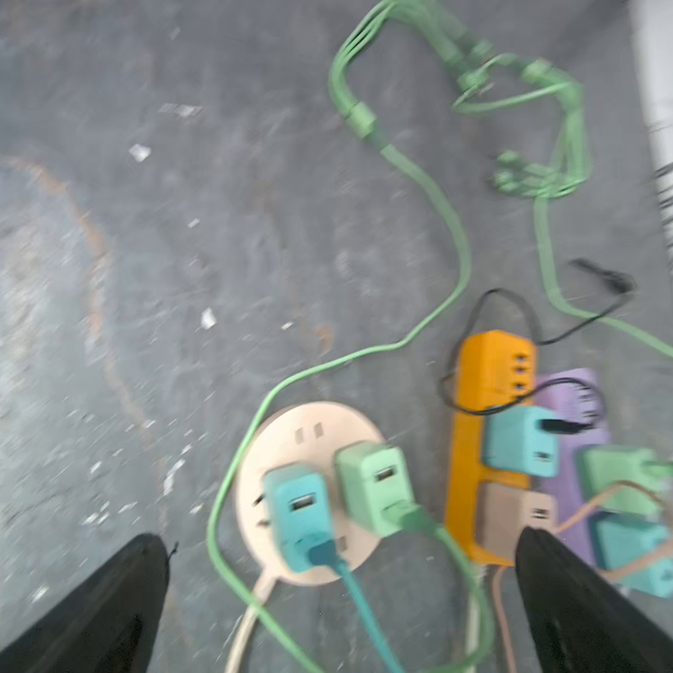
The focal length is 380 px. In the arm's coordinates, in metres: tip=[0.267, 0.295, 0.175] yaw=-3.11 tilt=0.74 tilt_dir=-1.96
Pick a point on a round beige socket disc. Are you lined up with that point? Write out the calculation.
Round beige socket disc: at (305, 433)
Going straight down, the gripper lands at: (254, 470)
Gap right in the image ≈ 0.031 m
Gap up in the image ≈ 0.019 m
Image right, in the arm's axes = (cos(yaw), sin(yaw)) = (cos(-3.11), sin(-3.11)) = (-1.000, -0.032)
Image up, in the arm's axes = (-sin(yaw), cos(yaw)) = (0.032, -1.000)
Move = gap right × image right + gap up × image up = 0.031 × (-1.000, -0.032) + 0.019 × (0.032, -1.000) = (-0.030, -0.020) m
Goal = tip + move = (0.267, 0.295) + (-0.030, -0.020) = (0.237, 0.275) m
Length of the move = √((-0.030)² + (-0.020)²) = 0.036 m
Lined up (within 0.02 m)? 0.036 ≥ 0.02, so no
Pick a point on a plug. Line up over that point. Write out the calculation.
Plug: at (294, 487)
Going straight down, the gripper lands at: (254, 470)
Gap right in the image ≈ 0.013 m
Gap up in the image ≈ -0.002 m
Image right, in the arm's axes = (cos(yaw), sin(yaw)) = (cos(-3.11), sin(-3.11)) = (-1.000, -0.032)
Image up, in the arm's axes = (-sin(yaw), cos(yaw)) = (0.032, -1.000)
Move = gap right × image right + gap up × image up = 0.013 × (-1.000, -0.032) + (-0.002) × (0.032, -1.000) = (-0.013, 0.002) m
Goal = tip + move = (0.267, 0.295) + (-0.013, 0.002) = (0.254, 0.297) m
Length of the move = √((-0.013)² + 0.002²) = 0.013 m
Lined up to begin with (within 0.02 m)? 0.013 < 0.02, so yes
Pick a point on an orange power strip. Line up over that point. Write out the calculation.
Orange power strip: at (496, 363)
Going straight down, the gripper lands at: (254, 470)
Gap right in the image ≈ 0.184 m
Gap up in the image ≈ 0.066 m
Image right, in the arm's axes = (cos(yaw), sin(yaw)) = (cos(-3.11), sin(-3.11)) = (-1.000, -0.032)
Image up, in the arm's axes = (-sin(yaw), cos(yaw)) = (0.032, -1.000)
Move = gap right × image right + gap up × image up = 0.184 × (-1.000, -0.032) + 0.066 × (0.032, -1.000) = (-0.182, -0.072) m
Goal = tip + move = (0.267, 0.295) + (-0.182, -0.072) = (0.085, 0.223) m
Length of the move = √((-0.182)² + (-0.072)²) = 0.196 m
Lined up to begin with (within 0.02 m)? 0.196 ≥ 0.02, so no
